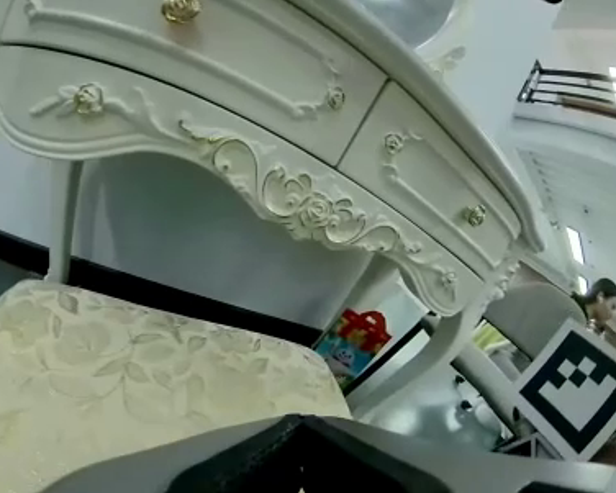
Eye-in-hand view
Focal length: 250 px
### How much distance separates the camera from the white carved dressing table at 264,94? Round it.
0.22 m from the camera.

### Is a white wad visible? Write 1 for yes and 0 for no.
0

